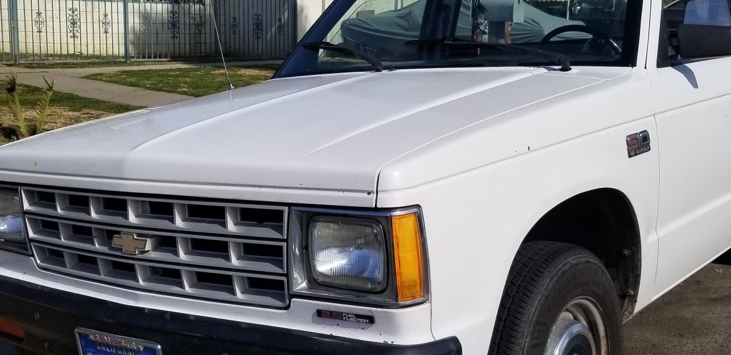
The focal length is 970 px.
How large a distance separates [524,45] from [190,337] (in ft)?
6.54

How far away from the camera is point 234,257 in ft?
8.78

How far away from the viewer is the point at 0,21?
58.3 feet

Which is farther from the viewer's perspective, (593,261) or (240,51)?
(240,51)

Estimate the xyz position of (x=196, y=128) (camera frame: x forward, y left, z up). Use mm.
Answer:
(3121, 543, 157)

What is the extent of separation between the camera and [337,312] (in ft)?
8.30

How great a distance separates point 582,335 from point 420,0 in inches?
74.8

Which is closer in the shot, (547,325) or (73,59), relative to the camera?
(547,325)

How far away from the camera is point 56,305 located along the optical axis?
3012 mm

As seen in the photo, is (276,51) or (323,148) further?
(276,51)

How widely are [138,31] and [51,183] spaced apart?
17198 millimetres

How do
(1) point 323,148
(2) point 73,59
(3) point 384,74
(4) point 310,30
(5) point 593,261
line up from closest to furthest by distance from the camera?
(1) point 323,148 < (5) point 593,261 < (3) point 384,74 < (4) point 310,30 < (2) point 73,59

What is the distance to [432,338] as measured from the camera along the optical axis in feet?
8.19

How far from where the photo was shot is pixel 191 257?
2749 mm

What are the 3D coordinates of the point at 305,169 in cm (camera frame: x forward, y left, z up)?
(254, 16, 2)

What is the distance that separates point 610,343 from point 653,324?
1.74m

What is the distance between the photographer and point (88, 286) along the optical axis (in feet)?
9.95

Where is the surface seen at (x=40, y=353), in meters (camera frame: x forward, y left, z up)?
(3.16, 1.05, -0.57)

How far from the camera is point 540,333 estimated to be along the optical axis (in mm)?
2838

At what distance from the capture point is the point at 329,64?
433 centimetres

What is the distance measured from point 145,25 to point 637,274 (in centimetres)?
1725

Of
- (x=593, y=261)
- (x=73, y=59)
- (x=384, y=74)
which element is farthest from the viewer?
(x=73, y=59)

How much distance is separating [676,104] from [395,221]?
1771 millimetres
